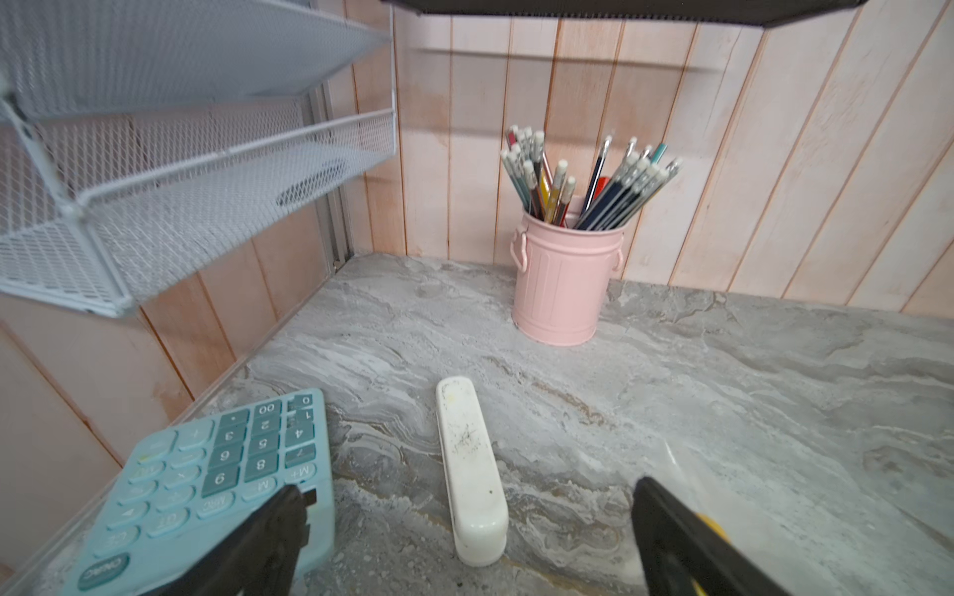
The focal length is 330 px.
Give the along-axis distance from the fingertip plane to the teal calculator @ 217,480. Report lengths in centimetres. Roughly is fine. Leave out the unit. 7
How far should you strafe to line up with the teal calculator @ 217,480, in centimetres? Roughly is fine. Leave out the unit. Use signs: + is right. -15
